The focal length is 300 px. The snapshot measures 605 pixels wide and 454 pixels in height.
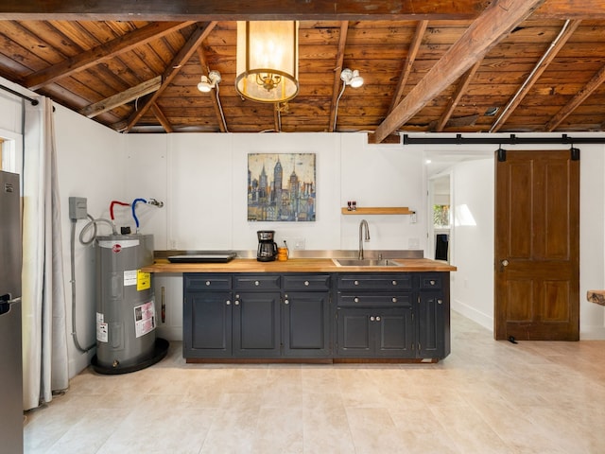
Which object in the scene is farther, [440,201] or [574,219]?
[440,201]

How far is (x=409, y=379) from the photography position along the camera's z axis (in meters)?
2.82

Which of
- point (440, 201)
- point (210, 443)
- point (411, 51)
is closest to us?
point (210, 443)

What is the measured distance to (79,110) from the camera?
10.1 feet

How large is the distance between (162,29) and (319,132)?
1967mm

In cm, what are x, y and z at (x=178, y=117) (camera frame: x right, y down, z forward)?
(-151, -133, 365)

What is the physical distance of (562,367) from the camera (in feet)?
9.96

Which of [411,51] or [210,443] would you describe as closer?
[210,443]

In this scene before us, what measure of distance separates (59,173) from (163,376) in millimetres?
2130

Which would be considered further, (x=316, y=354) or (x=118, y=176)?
(x=118, y=176)

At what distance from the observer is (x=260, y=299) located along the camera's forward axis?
10.1ft

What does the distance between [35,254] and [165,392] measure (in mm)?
1546

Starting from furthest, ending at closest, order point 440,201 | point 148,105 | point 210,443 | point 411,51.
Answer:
point 440,201 → point 148,105 → point 411,51 → point 210,443

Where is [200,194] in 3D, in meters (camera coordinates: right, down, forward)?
(-1.28, -0.41, 3.78)

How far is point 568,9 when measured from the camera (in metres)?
1.78

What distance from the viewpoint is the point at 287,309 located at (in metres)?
3.09

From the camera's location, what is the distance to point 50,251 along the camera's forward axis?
246cm

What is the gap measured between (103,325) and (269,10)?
309 centimetres

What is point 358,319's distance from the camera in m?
3.08

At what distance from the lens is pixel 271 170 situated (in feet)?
12.3

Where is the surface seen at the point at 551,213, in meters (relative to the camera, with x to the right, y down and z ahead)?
(3.10, -0.17, 3.73)

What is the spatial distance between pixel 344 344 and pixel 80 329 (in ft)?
8.79

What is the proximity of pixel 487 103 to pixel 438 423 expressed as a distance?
10.9ft
